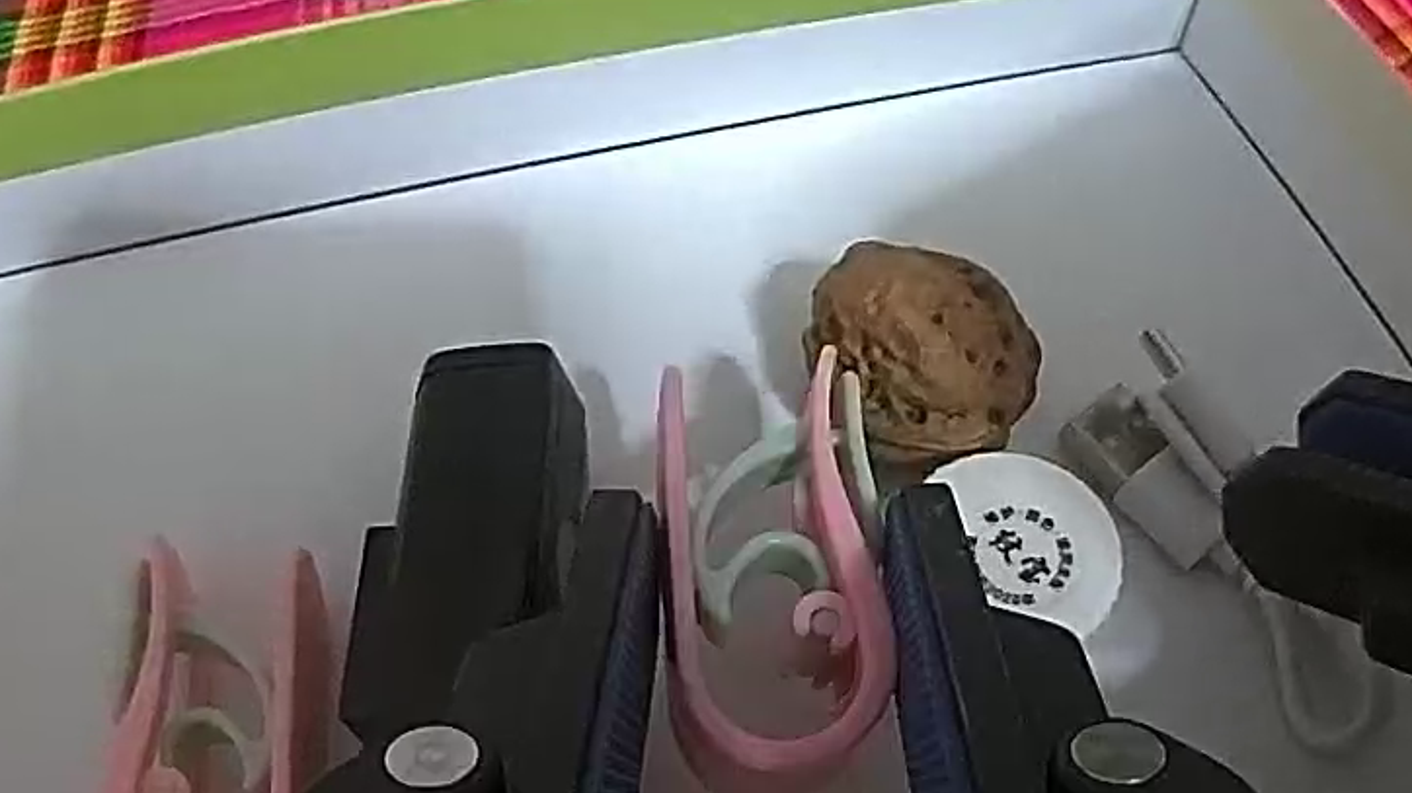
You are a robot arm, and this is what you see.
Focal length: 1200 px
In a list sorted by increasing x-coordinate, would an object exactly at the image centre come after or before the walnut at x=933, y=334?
Before
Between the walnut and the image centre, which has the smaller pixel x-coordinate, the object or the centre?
The centre
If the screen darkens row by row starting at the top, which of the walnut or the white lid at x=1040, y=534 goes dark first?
The walnut
